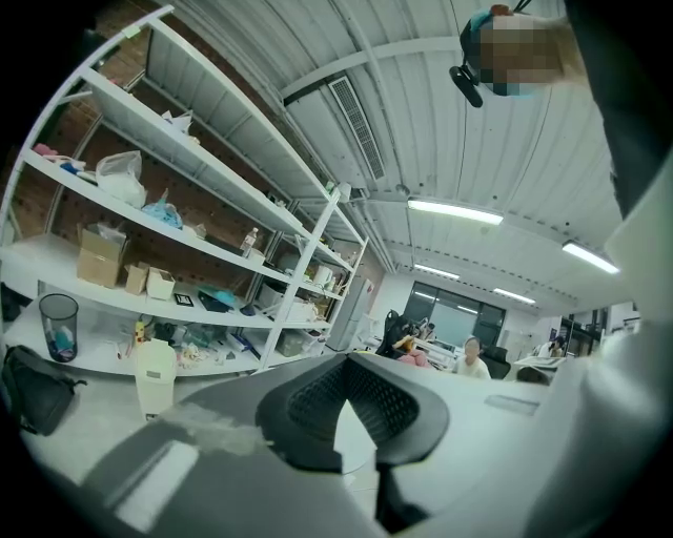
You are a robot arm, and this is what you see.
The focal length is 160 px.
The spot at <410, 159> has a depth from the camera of 1.61 m.
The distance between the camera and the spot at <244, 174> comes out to 1.22 m.
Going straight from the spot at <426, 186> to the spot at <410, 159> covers 0.49 m.
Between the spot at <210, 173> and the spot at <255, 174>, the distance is 0.65 m.
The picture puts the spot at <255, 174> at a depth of 1.30 m.
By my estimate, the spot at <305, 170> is 1.08 m from the camera.
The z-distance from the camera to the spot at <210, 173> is 0.74 m.
